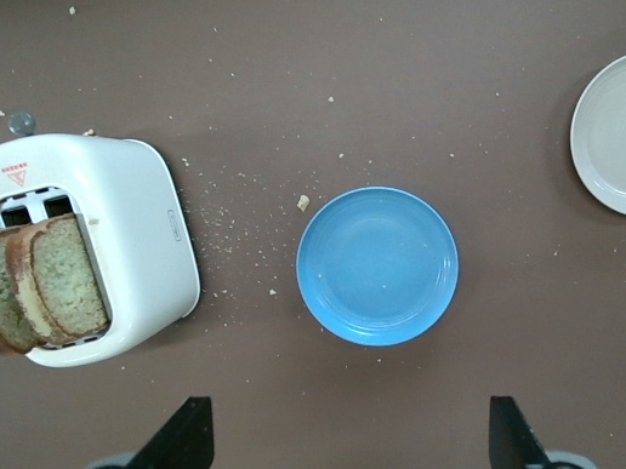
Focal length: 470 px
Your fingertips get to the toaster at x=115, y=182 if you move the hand 25.1 centimeters left, 8.2 centimeters up and 30.0 centimeters forward.
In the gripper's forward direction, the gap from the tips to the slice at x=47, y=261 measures 23.1 centimeters.
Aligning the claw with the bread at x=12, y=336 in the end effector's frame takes 30.0 centimeters left and 4.7 centimeters down.
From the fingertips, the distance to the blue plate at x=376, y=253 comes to 42.7 centimeters.
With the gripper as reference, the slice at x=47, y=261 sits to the left.
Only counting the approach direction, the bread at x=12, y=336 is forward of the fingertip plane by 22.3 centimeters.
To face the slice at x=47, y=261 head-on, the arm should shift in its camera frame up.
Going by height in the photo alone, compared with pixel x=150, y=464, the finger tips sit higher.
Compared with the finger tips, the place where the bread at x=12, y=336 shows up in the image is higher.
